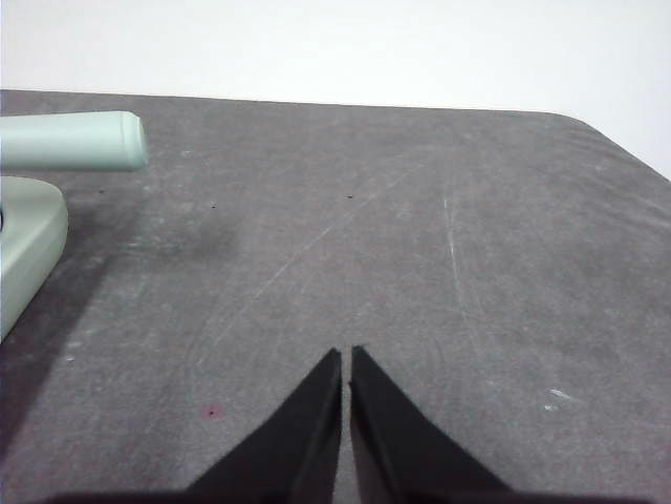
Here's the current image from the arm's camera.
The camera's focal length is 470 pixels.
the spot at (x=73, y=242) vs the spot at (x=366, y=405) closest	The spot at (x=366, y=405).
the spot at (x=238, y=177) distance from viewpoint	47 cm.
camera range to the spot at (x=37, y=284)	28 cm.
